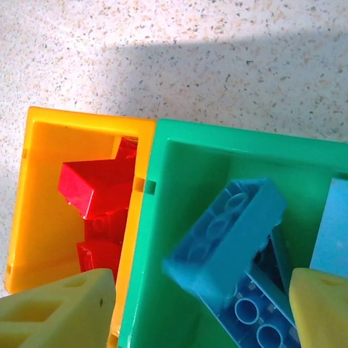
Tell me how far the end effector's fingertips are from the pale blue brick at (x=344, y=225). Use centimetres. 8.3 cm
